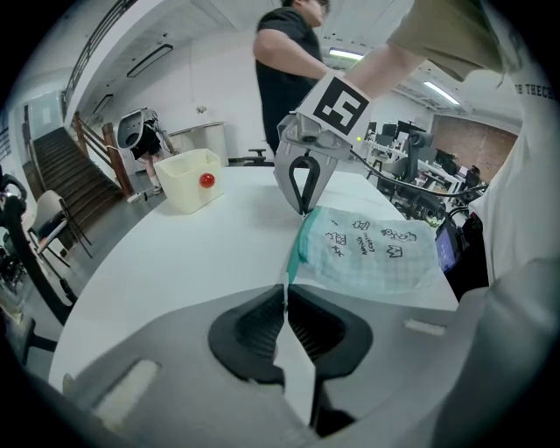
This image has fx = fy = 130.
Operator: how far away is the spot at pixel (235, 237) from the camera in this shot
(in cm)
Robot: 19.0 cm
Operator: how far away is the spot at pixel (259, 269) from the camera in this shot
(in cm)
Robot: 15.0 cm
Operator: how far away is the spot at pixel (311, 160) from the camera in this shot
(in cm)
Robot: 18.2 cm
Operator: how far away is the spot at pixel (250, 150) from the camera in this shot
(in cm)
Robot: 169.7 cm
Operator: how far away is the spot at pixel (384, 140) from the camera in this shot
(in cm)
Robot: 204.0 cm
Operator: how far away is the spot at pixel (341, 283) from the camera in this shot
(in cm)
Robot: 12.2 cm
